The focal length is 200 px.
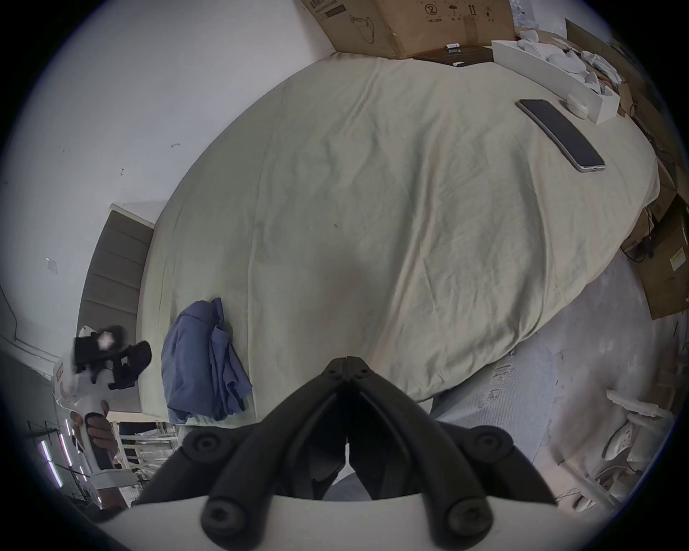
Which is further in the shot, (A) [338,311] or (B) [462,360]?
(A) [338,311]

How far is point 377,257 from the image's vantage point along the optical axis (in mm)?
190

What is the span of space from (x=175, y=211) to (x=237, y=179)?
1.778 feet

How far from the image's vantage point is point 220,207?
0.38 meters

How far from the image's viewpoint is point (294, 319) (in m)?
0.21

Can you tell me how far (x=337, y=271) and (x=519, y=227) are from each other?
18.2 cm

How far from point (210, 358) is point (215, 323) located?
5.3 cm

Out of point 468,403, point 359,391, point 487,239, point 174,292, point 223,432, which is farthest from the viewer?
point 174,292

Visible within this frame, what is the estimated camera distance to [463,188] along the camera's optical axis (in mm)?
170

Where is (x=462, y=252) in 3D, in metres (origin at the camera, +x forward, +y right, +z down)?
(0.157, 0.101, -0.020)

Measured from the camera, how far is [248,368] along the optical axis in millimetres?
220

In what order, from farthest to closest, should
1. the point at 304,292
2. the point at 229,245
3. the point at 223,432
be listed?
the point at 229,245 > the point at 304,292 > the point at 223,432

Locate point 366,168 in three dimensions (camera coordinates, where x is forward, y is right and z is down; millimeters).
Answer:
(229, 27, -133)

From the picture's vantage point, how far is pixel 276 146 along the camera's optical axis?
356mm

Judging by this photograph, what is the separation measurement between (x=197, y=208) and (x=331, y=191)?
18.87 inches

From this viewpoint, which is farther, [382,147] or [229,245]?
[229,245]

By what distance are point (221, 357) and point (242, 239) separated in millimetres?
182

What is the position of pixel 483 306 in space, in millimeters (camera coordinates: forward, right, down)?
(138, 112, 25)

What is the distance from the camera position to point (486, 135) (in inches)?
6.71

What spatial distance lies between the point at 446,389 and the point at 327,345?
124 millimetres

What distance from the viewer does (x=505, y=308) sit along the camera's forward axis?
0.13 m

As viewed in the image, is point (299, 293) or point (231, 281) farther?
point (231, 281)

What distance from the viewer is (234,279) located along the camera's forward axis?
278mm
